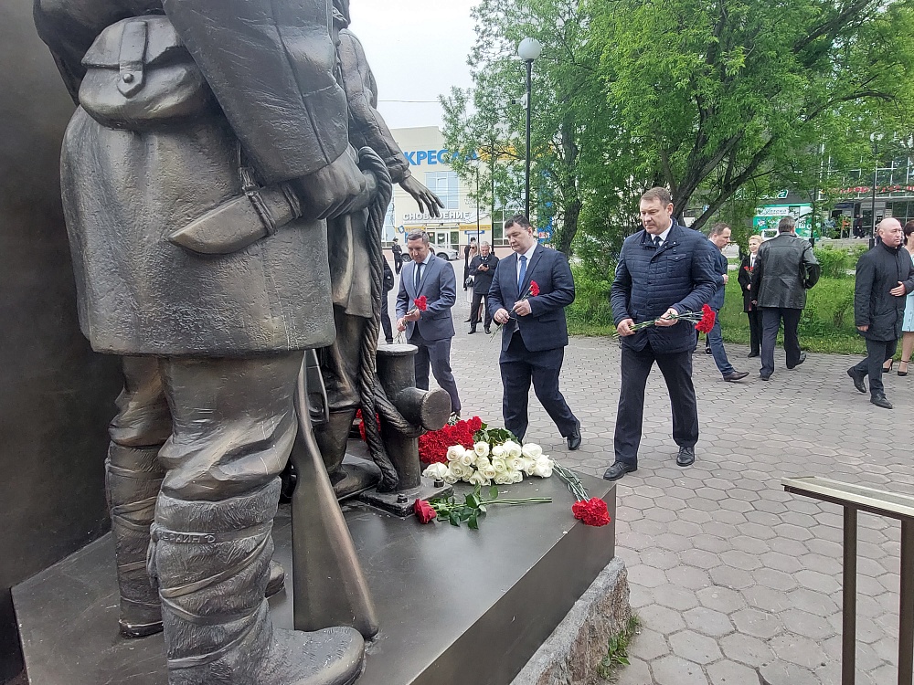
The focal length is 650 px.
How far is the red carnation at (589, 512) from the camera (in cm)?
248.8
